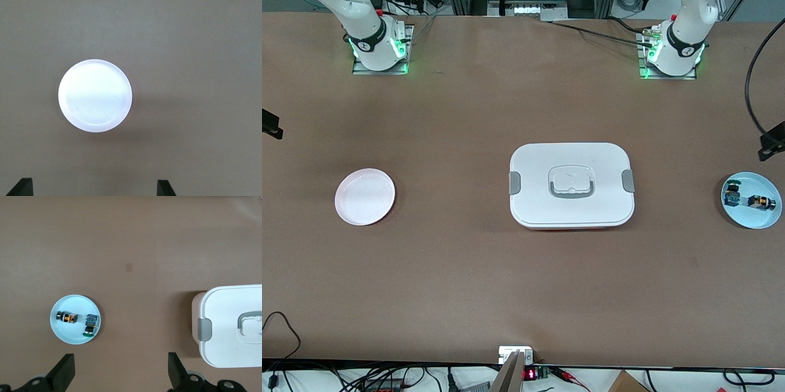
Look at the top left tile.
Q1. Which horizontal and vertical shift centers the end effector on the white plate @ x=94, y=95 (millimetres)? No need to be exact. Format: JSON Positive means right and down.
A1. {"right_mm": -28, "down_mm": -46}

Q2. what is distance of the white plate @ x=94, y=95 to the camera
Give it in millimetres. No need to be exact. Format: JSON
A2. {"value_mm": 548}

